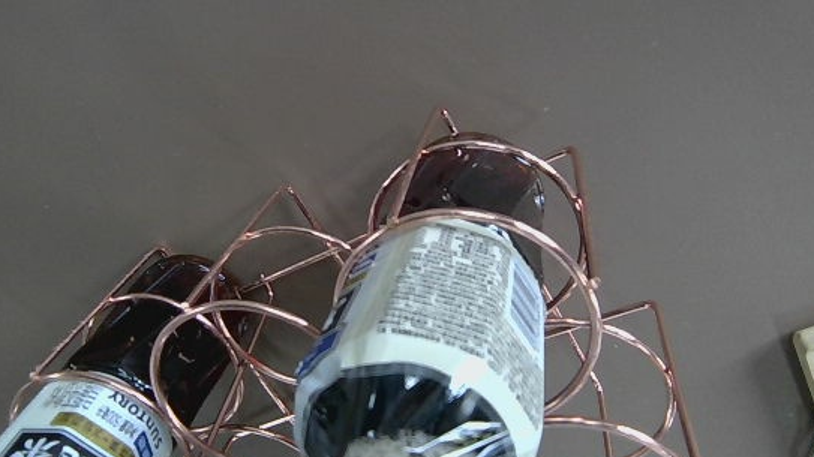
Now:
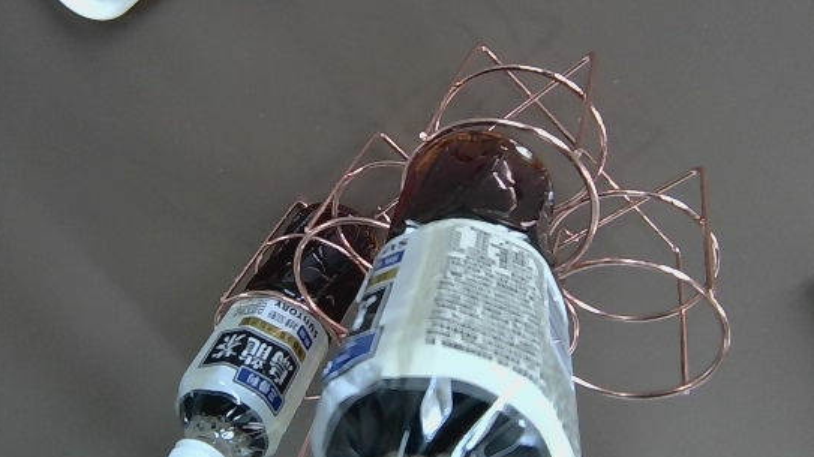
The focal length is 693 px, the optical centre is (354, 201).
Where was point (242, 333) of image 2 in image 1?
[54, 438]
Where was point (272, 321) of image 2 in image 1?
[101, 422]
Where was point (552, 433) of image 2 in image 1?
moved
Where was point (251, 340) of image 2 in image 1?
[66, 451]
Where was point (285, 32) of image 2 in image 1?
[133, 27]
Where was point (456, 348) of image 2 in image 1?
moved
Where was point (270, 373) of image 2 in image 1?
out of view
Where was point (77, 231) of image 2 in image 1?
out of view
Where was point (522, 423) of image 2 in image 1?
moved
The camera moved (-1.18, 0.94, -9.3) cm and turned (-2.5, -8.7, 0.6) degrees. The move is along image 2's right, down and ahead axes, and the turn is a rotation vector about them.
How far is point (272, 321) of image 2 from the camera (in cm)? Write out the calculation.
Match in image 1: (101, 422)
Lens distortion: small
Corrected for the turn = (101, 422) rotated by (2.5, 8.7, -0.6) degrees = (219, 383)
Parallax in y = 383 - 321 = 62 px
Pixels from centre = 383 - 201 = 182 px
Depth = (focal length · move down - pixels from centre · move ahead) / parallax = (693 · 0.94 - 182 · (-9.3)) / 62 = (651.42 - (-1692.6)) / 62 = 2344.02 / 62 = 37.8 cm
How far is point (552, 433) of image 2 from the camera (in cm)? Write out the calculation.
Match in image 1: it moved, so can't triangulate
Depth by eye ≈ 14.9 cm
